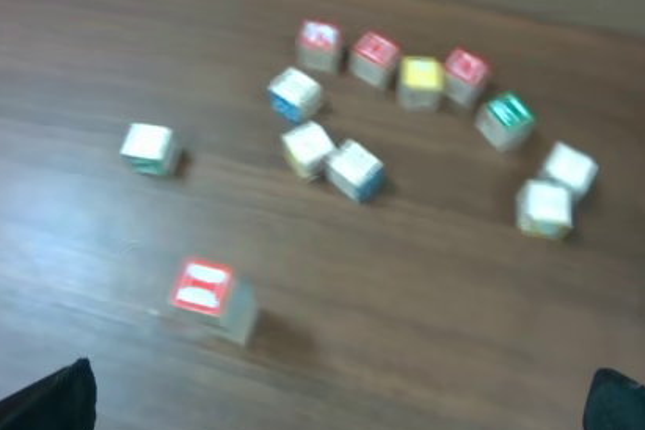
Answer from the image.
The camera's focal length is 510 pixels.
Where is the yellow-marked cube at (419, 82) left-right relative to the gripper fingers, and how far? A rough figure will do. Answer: 0.07 m to the right
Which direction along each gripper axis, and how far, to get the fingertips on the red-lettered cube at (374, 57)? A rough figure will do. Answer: 0.03 m to the right, then 0.00 m up, then 0.39 m forward
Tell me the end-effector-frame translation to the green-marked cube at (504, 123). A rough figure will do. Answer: 0.13 m to the right, then 0.04 m down, then 0.34 m forward
